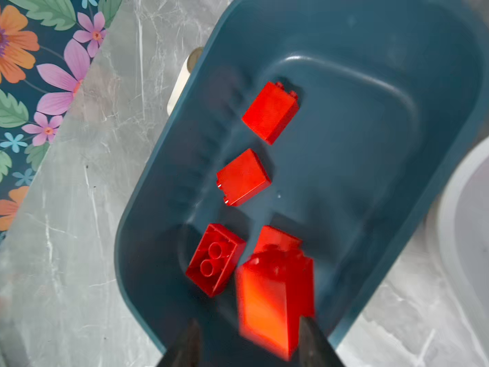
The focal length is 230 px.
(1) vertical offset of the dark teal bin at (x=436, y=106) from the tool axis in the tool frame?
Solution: up 2.9 inches
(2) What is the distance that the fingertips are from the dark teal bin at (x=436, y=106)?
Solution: ~6.3 inches
